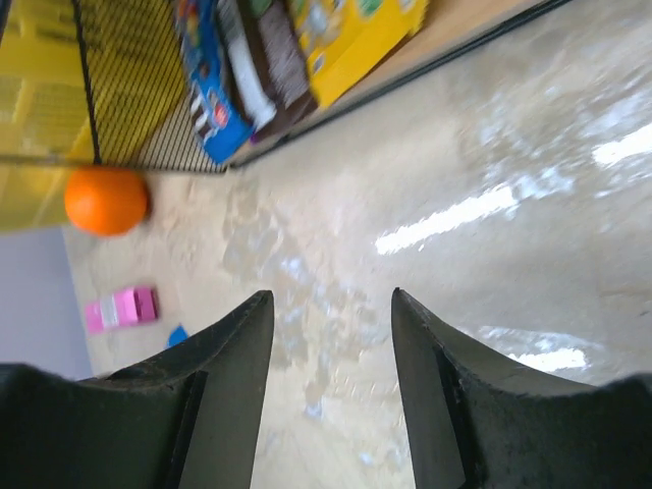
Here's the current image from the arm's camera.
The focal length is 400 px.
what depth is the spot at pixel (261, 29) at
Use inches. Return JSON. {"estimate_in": 8.9}
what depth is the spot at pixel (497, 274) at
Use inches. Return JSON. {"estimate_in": 7.1}
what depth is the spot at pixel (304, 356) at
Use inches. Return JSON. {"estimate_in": 11.0}
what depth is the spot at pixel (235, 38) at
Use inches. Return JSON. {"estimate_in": 9.4}
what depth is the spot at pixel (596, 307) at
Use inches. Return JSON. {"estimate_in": 6.1}
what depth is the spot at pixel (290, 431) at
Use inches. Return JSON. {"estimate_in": 11.9}
